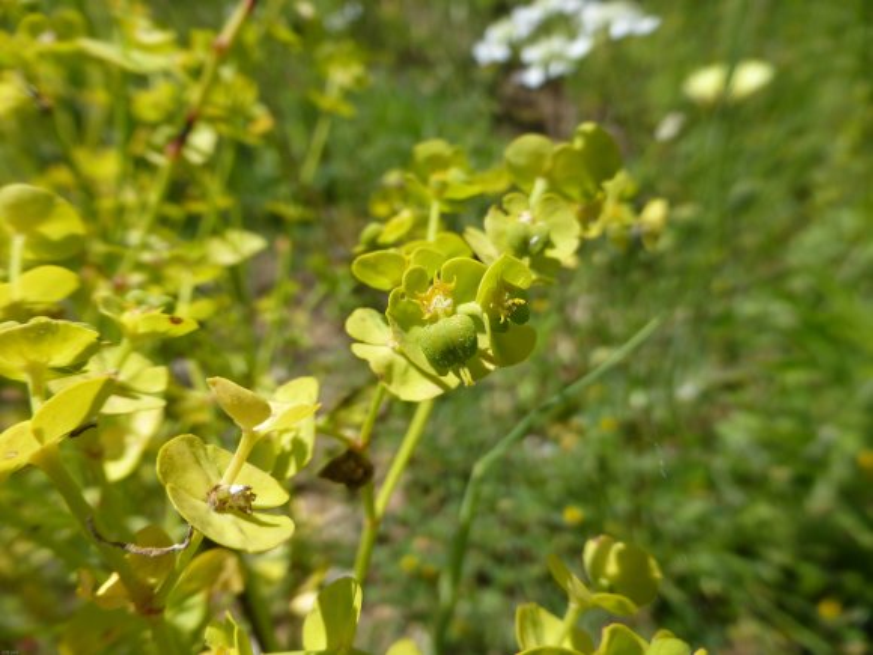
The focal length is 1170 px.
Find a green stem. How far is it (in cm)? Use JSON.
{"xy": [491, 460], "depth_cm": 11.0}
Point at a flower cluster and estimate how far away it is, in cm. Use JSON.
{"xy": [482, 262], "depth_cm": 10.7}
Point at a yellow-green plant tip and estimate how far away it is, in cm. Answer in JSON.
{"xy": [240, 402], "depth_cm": 9.3}
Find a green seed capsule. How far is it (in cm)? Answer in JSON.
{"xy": [449, 342], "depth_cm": 9.3}
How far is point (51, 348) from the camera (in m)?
0.09
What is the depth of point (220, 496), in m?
0.09
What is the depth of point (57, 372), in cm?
9.8
